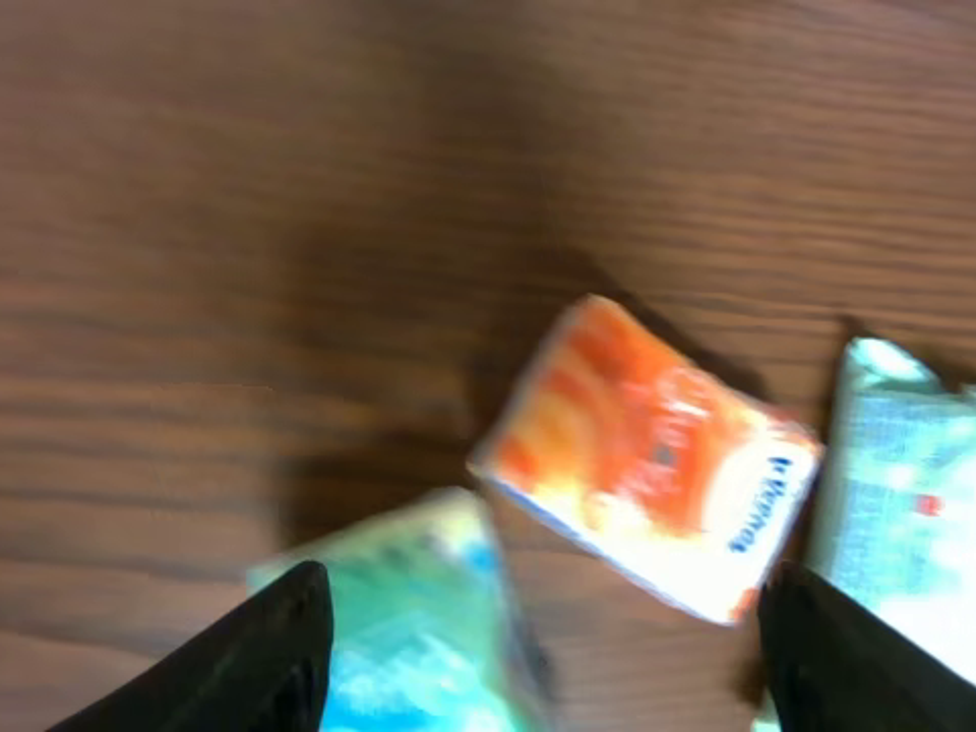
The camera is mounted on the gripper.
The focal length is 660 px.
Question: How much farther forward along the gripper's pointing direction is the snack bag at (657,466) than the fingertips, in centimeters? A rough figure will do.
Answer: 7 centimeters

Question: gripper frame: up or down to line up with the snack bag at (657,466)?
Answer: down

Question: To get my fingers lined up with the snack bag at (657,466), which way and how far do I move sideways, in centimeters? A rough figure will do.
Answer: right 3 centimeters

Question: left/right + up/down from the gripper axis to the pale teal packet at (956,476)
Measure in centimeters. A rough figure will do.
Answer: right 11 centimeters / down 3 centimeters

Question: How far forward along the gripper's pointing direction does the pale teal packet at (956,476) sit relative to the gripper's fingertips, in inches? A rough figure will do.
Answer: 3 inches

